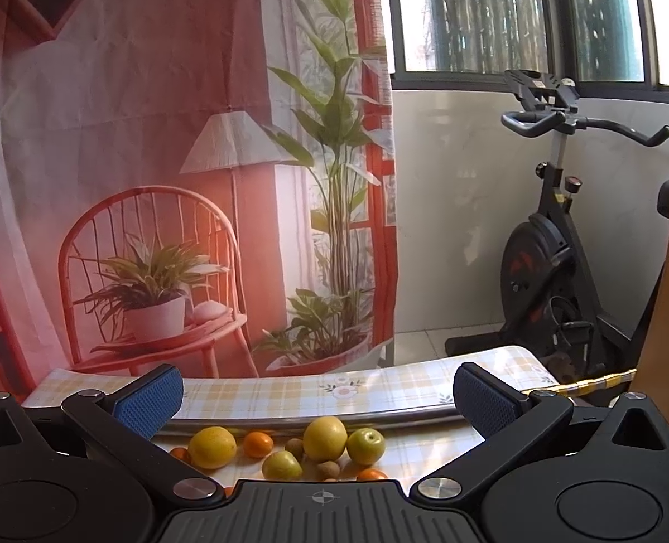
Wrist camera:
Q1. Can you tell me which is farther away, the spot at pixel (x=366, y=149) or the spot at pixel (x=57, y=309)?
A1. The spot at pixel (x=366, y=149).

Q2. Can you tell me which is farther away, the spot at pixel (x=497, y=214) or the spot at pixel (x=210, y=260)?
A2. The spot at pixel (x=497, y=214).

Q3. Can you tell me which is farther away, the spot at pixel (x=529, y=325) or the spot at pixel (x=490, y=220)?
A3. The spot at pixel (x=490, y=220).

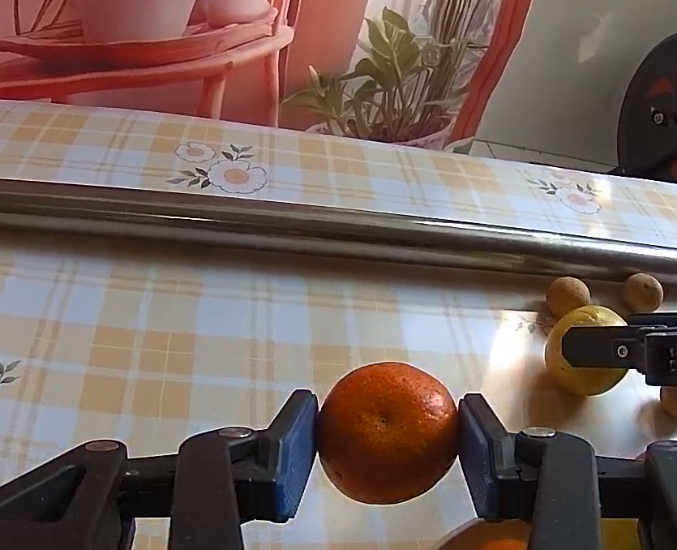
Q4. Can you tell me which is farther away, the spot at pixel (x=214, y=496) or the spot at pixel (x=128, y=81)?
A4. The spot at pixel (x=128, y=81).

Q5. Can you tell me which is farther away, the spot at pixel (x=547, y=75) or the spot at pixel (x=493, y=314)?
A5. The spot at pixel (x=547, y=75).

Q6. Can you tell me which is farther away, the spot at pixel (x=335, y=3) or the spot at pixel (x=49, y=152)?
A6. The spot at pixel (x=335, y=3).

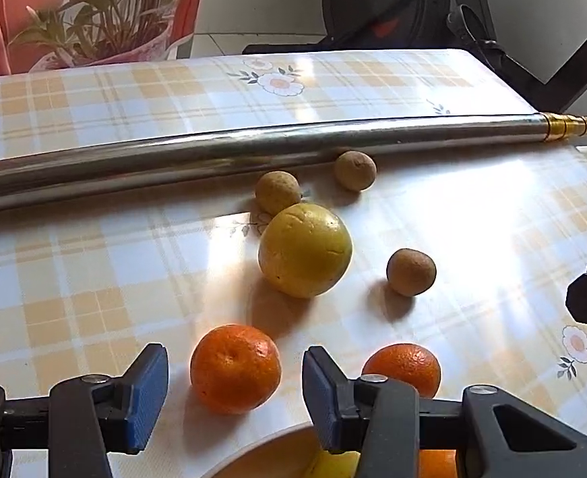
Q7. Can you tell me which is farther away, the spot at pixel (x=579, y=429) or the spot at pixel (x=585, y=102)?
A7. The spot at pixel (x=585, y=102).

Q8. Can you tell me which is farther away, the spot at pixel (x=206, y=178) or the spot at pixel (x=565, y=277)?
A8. The spot at pixel (x=565, y=277).

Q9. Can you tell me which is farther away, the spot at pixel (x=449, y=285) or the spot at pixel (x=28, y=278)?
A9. The spot at pixel (x=449, y=285).

